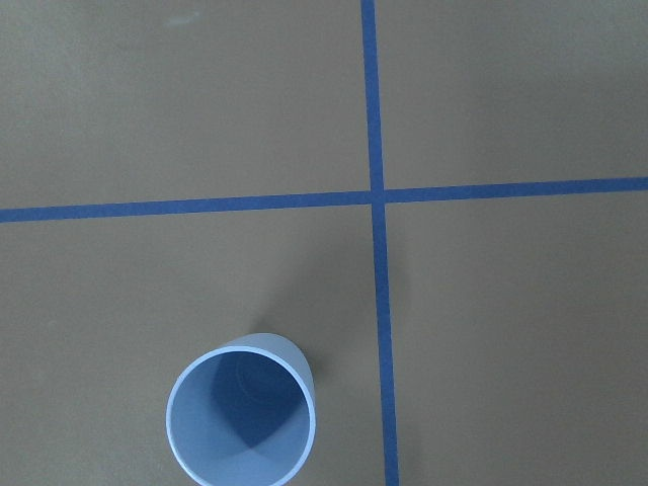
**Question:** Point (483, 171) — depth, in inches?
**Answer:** Its depth is about 13.7 inches.

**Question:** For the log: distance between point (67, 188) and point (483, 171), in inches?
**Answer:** Just about 12.3 inches.

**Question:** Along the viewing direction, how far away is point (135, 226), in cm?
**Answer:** 35.7 centimeters, roughly.

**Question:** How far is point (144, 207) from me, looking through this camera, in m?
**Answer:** It's roughly 0.357 meters from the lens.

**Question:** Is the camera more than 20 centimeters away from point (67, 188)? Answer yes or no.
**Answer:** Yes

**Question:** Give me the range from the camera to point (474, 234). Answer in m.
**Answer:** Depth: 0.348 meters.

